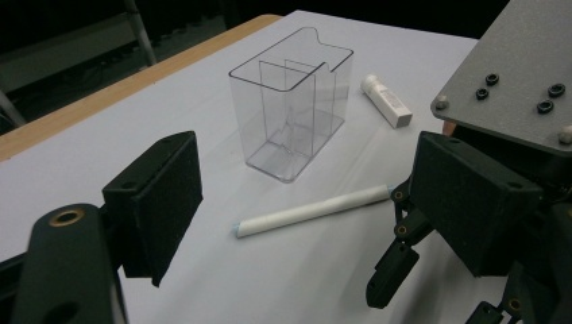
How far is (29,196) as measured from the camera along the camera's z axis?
29.2 cm

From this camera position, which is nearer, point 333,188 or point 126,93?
point 333,188

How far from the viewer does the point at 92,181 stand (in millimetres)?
304

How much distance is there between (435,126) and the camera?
346 millimetres

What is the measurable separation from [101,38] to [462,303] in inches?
75.51

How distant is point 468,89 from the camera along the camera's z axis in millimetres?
126

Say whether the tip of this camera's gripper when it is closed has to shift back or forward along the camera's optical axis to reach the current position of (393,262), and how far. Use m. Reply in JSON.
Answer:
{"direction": "forward", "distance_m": 0.063}

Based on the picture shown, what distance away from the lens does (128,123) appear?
0.374 meters

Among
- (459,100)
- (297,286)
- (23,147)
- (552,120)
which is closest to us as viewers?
(552,120)

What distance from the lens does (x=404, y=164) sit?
0.303 meters

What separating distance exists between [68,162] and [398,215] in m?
0.347

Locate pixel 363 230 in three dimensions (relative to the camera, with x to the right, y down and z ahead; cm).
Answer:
(6.6, 5.8, 24.9)

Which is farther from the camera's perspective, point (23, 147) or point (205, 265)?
point (23, 147)

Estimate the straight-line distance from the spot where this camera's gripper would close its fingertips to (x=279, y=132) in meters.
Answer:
0.146

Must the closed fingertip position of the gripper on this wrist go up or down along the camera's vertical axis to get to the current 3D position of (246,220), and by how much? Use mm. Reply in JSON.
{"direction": "down", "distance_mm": 54}

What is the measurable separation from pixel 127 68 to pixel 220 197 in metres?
2.129

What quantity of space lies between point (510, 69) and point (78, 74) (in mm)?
2426

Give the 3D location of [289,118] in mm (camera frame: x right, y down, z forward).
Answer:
(3, -36, 237)

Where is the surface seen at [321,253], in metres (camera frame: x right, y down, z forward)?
(0.029, 0.073, 0.235)

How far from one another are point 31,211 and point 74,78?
2.093 meters

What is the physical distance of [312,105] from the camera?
0.262 m

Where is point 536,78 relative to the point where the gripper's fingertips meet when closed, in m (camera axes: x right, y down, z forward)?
(0.091, -0.027, 0.004)

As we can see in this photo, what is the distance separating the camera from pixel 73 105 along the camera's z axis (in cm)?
44.5

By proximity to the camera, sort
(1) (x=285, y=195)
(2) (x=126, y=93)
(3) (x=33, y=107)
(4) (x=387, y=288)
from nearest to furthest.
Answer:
(4) (x=387, y=288) < (1) (x=285, y=195) < (2) (x=126, y=93) < (3) (x=33, y=107)

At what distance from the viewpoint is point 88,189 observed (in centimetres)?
29.6

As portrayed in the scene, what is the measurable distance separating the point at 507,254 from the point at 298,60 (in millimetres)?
288

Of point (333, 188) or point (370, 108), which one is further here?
point (370, 108)
